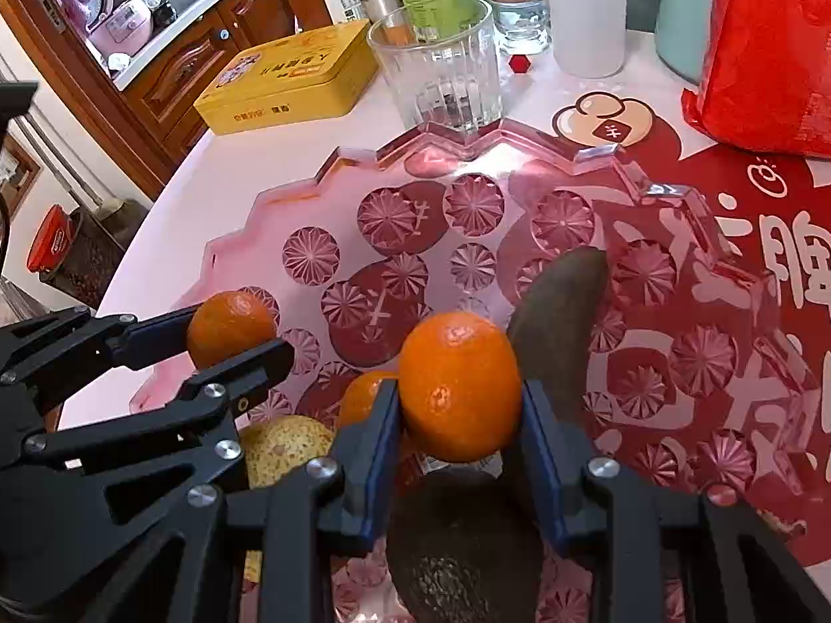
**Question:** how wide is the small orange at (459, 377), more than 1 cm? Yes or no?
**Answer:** Yes

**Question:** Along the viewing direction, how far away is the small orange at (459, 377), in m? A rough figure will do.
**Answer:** 0.11 m

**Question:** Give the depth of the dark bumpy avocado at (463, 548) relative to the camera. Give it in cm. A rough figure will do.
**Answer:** 11 cm

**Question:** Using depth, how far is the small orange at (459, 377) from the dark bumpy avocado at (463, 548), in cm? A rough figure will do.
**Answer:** 6 cm

